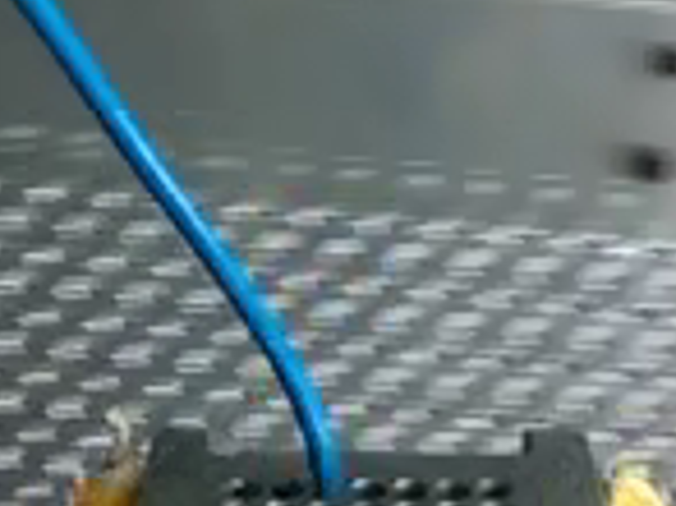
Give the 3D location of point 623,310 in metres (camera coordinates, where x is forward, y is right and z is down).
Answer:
(0.419, 0.087, 0.017)

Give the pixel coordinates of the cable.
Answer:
[103, 108]

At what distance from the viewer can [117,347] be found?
0.434 meters

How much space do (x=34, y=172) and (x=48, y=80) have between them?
0.028m

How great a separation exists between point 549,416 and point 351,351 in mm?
65

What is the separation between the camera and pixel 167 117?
412mm

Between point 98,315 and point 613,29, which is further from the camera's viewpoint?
point 98,315

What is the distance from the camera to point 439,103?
1.328 ft

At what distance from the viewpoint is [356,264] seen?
421 millimetres

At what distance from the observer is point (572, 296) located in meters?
0.419

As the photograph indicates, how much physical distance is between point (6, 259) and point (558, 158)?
17.1cm

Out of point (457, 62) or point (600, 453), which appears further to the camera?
point (600, 453)

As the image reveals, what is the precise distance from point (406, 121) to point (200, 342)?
95 mm

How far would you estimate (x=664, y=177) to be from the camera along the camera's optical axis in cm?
40.6

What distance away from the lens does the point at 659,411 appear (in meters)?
0.428

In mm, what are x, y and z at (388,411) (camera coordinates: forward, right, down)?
(434, 16, 50)

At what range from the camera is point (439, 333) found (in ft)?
1.396
